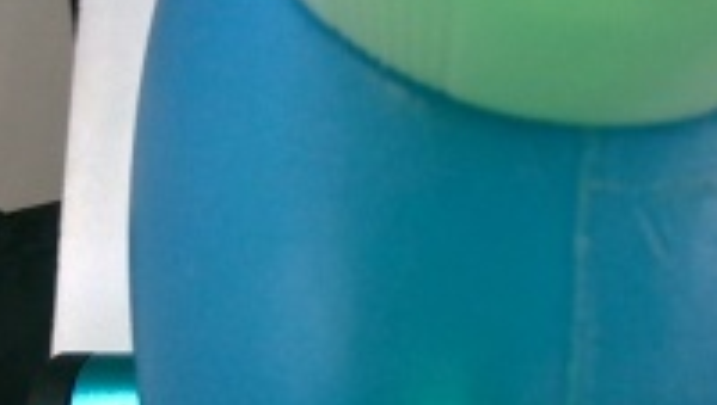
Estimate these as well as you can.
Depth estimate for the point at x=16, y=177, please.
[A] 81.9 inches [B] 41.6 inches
[B]
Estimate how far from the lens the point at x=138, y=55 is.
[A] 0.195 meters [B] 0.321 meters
[B]
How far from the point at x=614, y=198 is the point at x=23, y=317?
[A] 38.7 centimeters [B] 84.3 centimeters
[A]
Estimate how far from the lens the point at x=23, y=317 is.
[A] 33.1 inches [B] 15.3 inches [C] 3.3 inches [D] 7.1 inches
[B]
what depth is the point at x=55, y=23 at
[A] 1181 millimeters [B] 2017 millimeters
[A]
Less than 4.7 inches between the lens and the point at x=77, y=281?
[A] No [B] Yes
[A]
